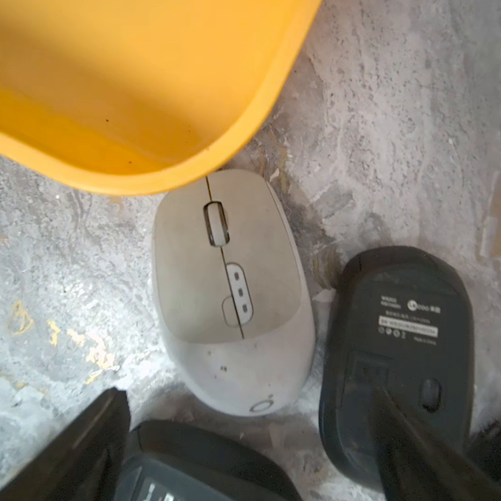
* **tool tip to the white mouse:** 1.8 inches
